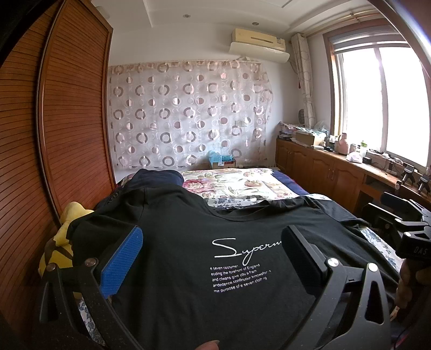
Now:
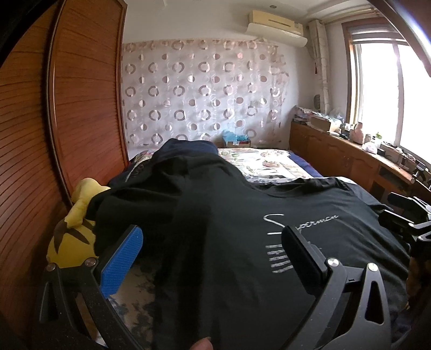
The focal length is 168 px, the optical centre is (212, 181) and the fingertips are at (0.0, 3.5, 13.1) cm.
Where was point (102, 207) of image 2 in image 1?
[78, 231]
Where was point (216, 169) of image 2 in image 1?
[174, 198]
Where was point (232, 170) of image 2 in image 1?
[191, 198]
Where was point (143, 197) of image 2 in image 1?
[110, 224]
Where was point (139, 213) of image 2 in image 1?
[108, 237]
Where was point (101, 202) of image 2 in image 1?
[77, 226]
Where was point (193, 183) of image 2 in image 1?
[151, 212]
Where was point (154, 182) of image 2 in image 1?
[122, 210]
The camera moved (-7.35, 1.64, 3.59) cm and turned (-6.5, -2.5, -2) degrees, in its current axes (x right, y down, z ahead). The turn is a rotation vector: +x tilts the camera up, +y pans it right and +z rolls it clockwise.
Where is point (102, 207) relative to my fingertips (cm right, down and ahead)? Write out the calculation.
In image 1: (78, 231)
Lens distortion: too large to triangulate
Depth ≈ 20.8 cm
Right of the camera ≈ -16.3 cm
Down from the camera ≈ 3.9 cm
Offset = (right, down, depth) - fingertips = (-16.3, 3.9, 20.8) - (0.0, 3.5, 13.1) = (-16.3, 0.4, 7.7) cm
Would the fingertips close on that exact spot? no
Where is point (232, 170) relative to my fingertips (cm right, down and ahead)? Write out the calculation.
In image 1: (191, 198)
Lens distortion: small
Without the rotation = (191, 198) rotated by (6.5, 2.5, 2) degrees = (198, 178)
Shift in x = 198 - 232 = -34 px
Pixels from centre = 198 - 212 = -14 px
Depth = (focal length * move right - pixels from centre * move ahead) / shift = (168 * (-7.35) - (-14) * 3.59) / (-34) = (-1234.8 - (-50.26)) / (-34) = -1184.54 / (-34) = 34.8 cm
Right of the camera ≈ 4.3 cm
Down from the camera ≈ -2.2 cm
Offset = (right, down, depth) - fingertips = (4.3, -2.2, 34.8) - (0.0, 3.5, 13.1) = (4.3, -5.7, 21.7) cm
Would the fingertips close on that exact spot? no
